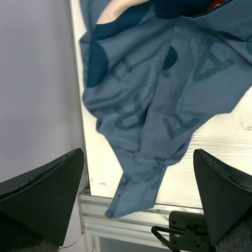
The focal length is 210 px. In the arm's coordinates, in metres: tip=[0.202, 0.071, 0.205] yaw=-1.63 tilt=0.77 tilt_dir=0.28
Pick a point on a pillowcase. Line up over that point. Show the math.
Pillowcase: pixel (157, 105)
Spot straight below the gripper: (179, 121)
Offset right in the image ≈ -0.025 m
Offset up in the image ≈ 0.025 m
Image right, in the arm's axes = (cos(yaw), sin(yaw)) = (cos(-1.63), sin(-1.63)) = (-0.059, -0.998)
Image up, in the arm's axes = (-sin(yaw), cos(yaw)) = (0.998, -0.059)
Move = offset right × image right + offset up × image up = -0.025 × (-0.059, -0.998) + 0.025 × (0.998, -0.059) = (0.026, 0.023) m
New position = tip + move = (0.202, 0.071) + (0.026, 0.023) = (0.228, 0.094) m
Length of the move = √(0.026² + 0.023²) = 0.035 m
Lined up before moving (within 0.02 m)? 0.035 ≥ 0.02, so no
